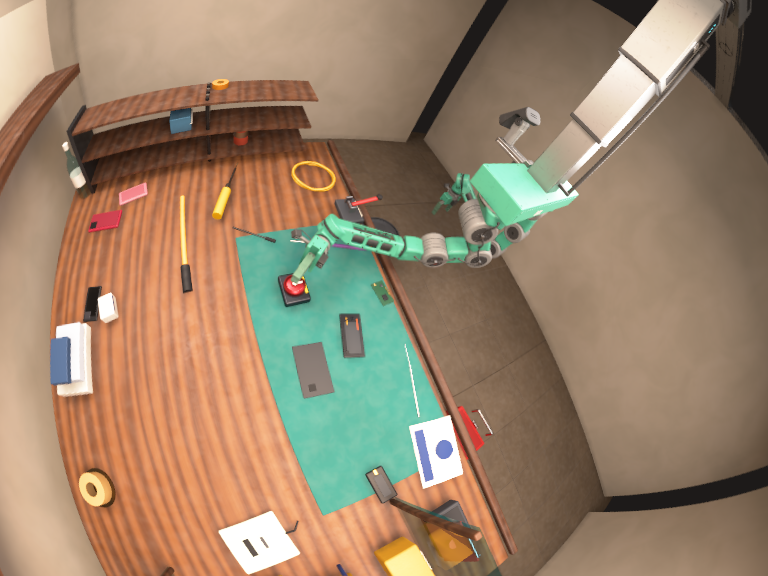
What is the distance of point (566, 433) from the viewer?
197.2cm

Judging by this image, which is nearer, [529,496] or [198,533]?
[198,533]

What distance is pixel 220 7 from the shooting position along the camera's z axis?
1.05 m

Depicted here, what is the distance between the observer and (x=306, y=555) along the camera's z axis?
22.12 inches

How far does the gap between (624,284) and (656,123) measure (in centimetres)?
120.7

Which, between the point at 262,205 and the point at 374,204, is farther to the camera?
the point at 374,204

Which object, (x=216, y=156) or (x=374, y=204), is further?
(x=374, y=204)

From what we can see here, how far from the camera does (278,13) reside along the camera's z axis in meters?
1.28

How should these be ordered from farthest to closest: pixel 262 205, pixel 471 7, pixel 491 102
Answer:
pixel 491 102 > pixel 471 7 > pixel 262 205

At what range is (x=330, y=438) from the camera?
764 millimetres

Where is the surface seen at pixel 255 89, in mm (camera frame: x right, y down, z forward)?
(-521, -804, 911)

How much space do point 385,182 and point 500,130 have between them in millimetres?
1213

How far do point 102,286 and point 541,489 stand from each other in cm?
286.4

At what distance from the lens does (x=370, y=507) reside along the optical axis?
69.9 cm

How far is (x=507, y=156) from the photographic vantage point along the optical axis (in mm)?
2328

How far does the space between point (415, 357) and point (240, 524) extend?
0.78m

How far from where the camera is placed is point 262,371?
2.596 feet

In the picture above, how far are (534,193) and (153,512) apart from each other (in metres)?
1.50

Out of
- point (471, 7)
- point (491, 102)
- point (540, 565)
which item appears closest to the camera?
point (540, 565)

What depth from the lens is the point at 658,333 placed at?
1.43 meters

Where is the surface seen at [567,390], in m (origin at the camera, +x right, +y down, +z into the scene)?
(1.684, 0.941, 2.197)

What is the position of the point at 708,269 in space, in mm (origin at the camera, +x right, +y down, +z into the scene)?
(2104, -120, 1035)

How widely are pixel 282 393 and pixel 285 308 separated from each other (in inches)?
10.77
